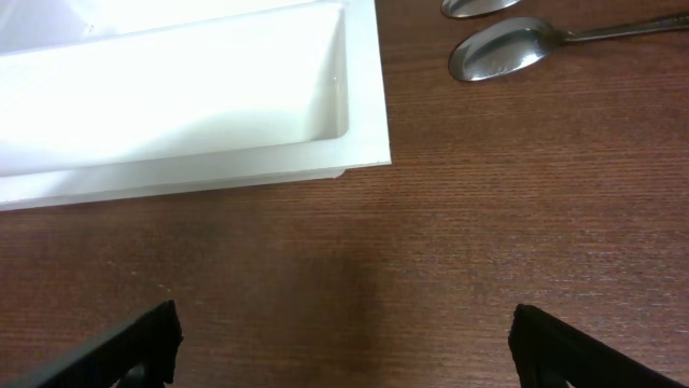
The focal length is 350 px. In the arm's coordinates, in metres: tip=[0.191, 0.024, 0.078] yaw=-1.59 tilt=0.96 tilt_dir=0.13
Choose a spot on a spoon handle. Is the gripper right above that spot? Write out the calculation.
Spoon handle: at (673, 22)
Spot straight below the gripper: (376, 349)
Error right in the image: about 0.192 m
Error up in the image: about 0.185 m
Image right, in the arm's axes = (cos(yaw), sin(yaw)) = (cos(-1.59), sin(-1.59)) = (-0.019, -1.000)
Image up, in the arm's axes = (-sin(yaw), cos(yaw)) = (1.000, -0.019)
Move = error right * image right + error up * image up = 0.192 * (-0.019, -1.000) + 0.185 * (1.000, -0.019) = (0.181, -0.196) m
Target = tip + move = (0.191, 0.024) + (0.181, -0.196) = (0.372, -0.172) m
Distance to move = sqrt(0.181^2 + (-0.196)^2) = 0.267 m
Lined up (within 0.02 m)? 0.267 >= 0.02, so no
